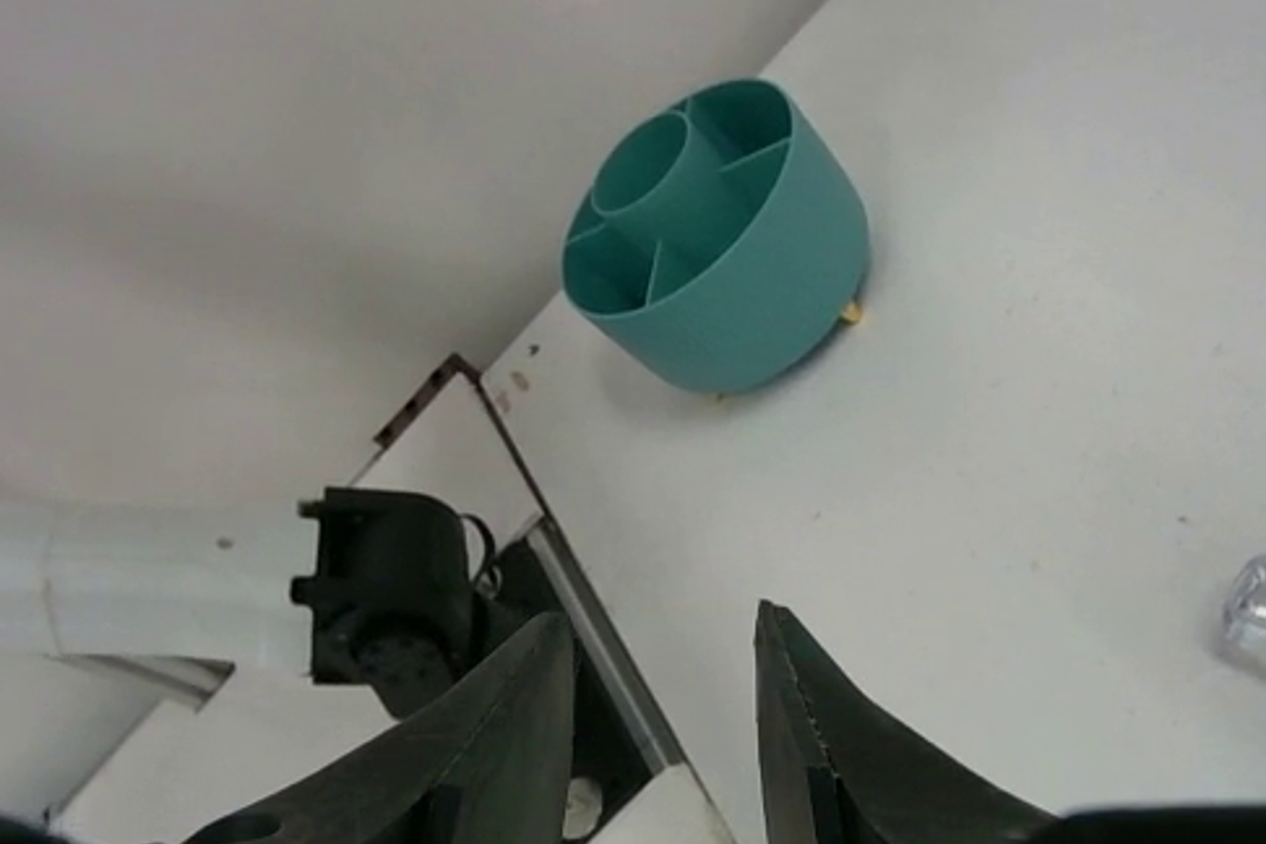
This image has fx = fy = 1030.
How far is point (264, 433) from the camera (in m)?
0.743
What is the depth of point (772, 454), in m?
0.519
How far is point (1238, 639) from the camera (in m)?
0.327
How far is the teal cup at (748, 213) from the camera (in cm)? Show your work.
Real span ≈ 13.6 cm
Endpoints: (617, 345), (822, 141)
Apparent span = sqrt((822 - 617)^2 + (345 - 141)^2) = 289 px
Depth = focal length * real span / apparent span = 1030 * 13.6 / 289 = 48.5 cm
